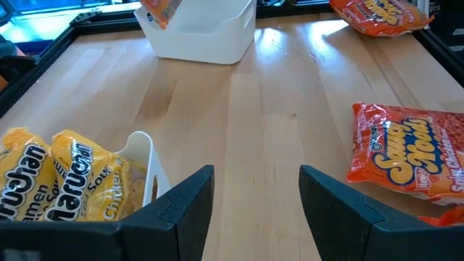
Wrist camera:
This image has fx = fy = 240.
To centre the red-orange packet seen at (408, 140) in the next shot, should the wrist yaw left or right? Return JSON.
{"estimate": "right"}
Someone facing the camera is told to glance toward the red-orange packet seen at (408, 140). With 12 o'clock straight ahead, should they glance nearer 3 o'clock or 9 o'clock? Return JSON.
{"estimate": "9 o'clock"}
